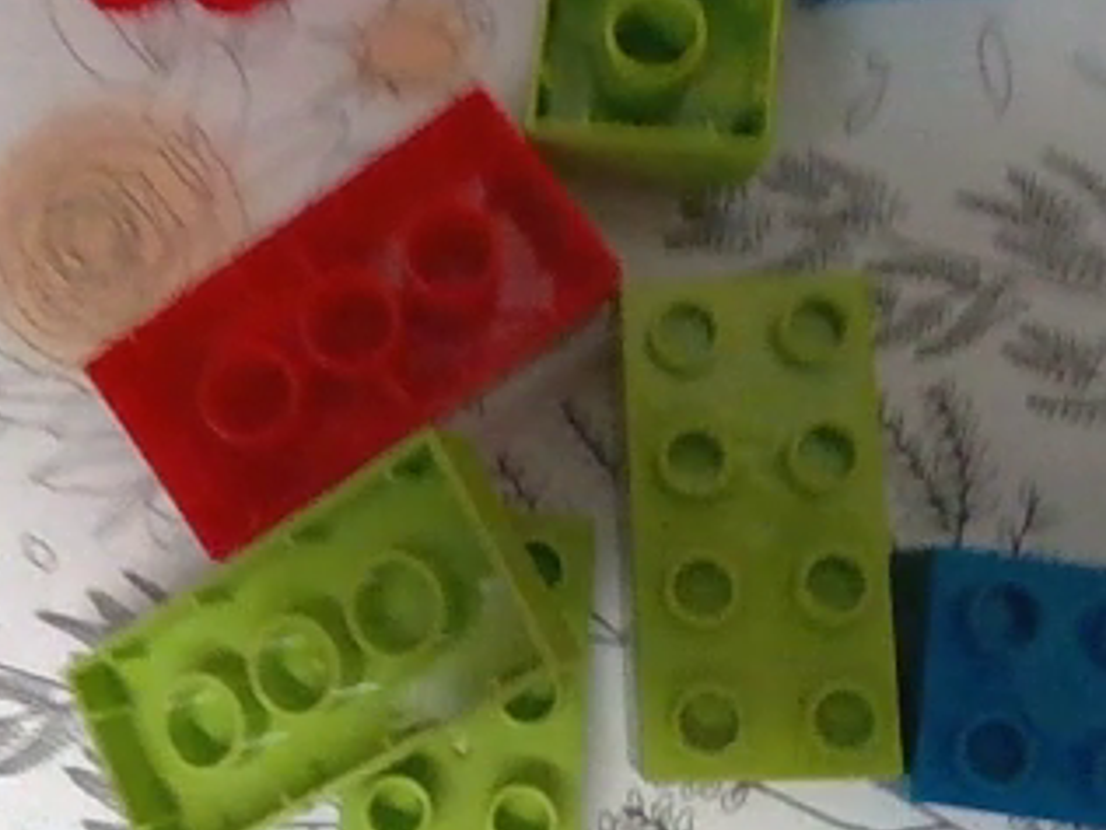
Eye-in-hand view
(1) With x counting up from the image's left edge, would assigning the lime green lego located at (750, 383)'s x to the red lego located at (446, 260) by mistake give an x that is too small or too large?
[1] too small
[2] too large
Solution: [2] too large
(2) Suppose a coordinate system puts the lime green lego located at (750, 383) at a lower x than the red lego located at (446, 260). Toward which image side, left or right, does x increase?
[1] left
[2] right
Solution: [1] left
